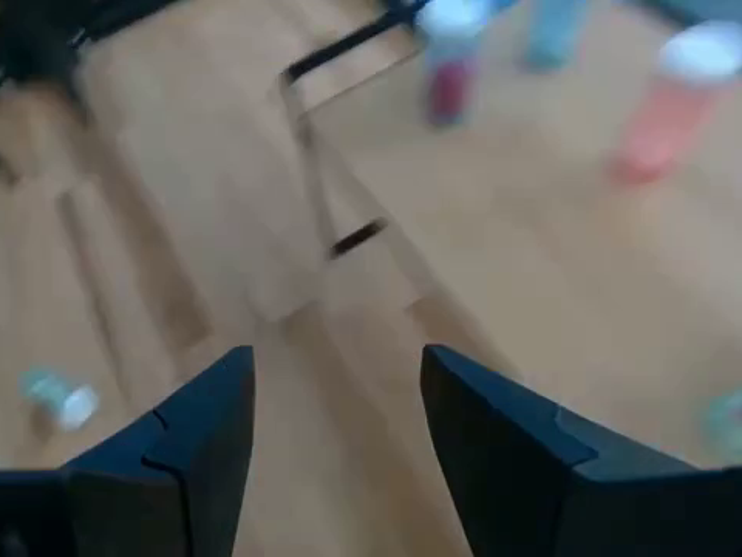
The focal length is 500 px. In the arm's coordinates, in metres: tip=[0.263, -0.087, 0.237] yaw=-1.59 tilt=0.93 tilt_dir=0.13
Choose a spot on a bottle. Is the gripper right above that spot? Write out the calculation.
Bottle: at (710, 51)
Going straight down, the gripper lands at: (392, 510)
Offset right in the image ≈ 0.137 m
Offset up in the image ≈ 0.126 m
Image right, in the arm's axes = (cos(yaw), sin(yaw)) = (cos(-1.59), sin(-1.59)) = (-0.019, -1.000)
Image up, in the arm's axes = (-sin(yaw), cos(yaw)) = (1.000, -0.019)
Move = offset right × image right + offset up × image up = 0.137 × (-0.019, -1.000) + 0.126 × (1.000, -0.019) = (0.123, -0.139) m
New position = tip + move = (0.263, -0.087) + (0.123, -0.139) = (0.386, -0.226) m
Distance to move = √(0.123² + (-0.139)²) = 0.186 m
Lined up (within 0.02 m)? 0.186 ≥ 0.02, so no
